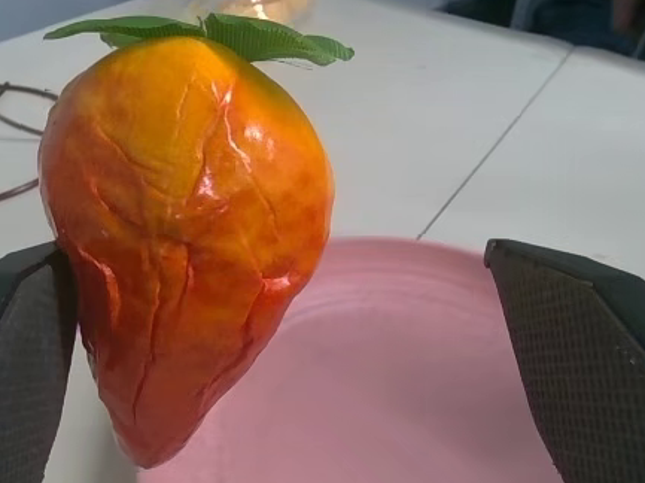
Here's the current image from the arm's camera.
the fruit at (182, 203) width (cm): 4.0
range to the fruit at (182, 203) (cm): 8.0
